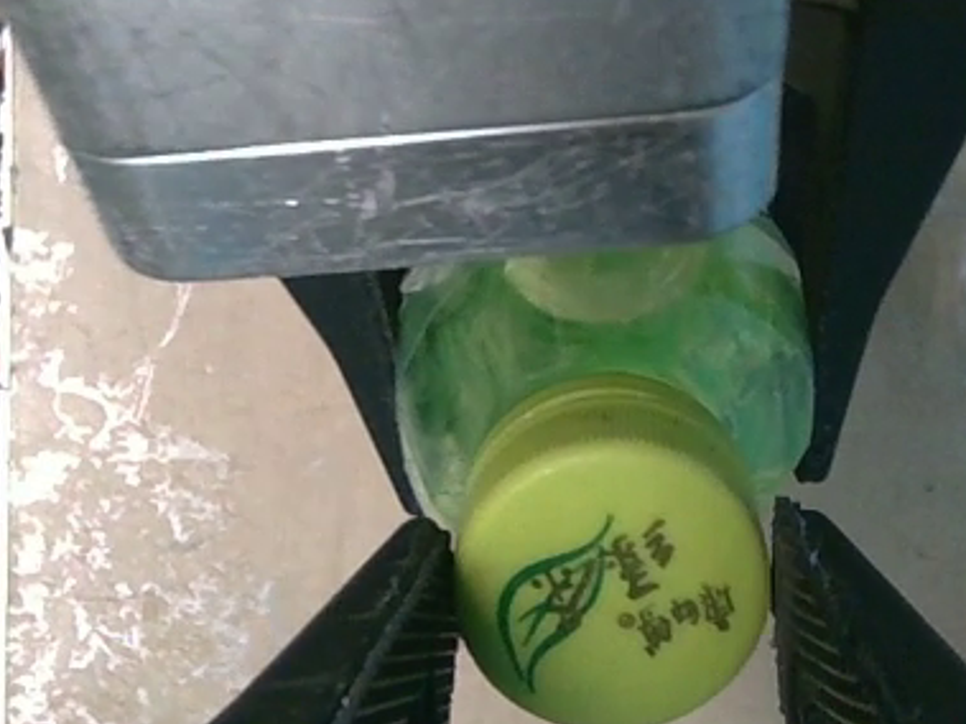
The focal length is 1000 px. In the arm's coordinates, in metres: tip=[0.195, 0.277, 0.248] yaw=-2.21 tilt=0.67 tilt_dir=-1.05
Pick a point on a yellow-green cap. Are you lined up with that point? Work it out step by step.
Yellow-green cap: at (610, 551)
Spot straight below the gripper: (612, 561)
Offset right in the image ≈ -0.003 m
Offset up in the image ≈ 0.003 m
Image right, in the arm's axes = (cos(yaw), sin(yaw)) = (cos(-2.21), sin(-2.21)) = (-0.597, -0.803)
Image up, in the arm's axes = (-sin(yaw), cos(yaw)) = (0.803, -0.597)
Move = offset right × image right + offset up × image up = -0.003 × (-0.597, -0.803) + 0.003 × (0.803, -0.597) = (0.004, 0.001) m
Goal = tip + move = (0.195, 0.277) + (0.004, 0.001) = (0.199, 0.278) m
Length of the move = √(0.004² + 0.001²) = 0.004 m
Lined up (within 0.02 m)? 0.004 < 0.02, so yes
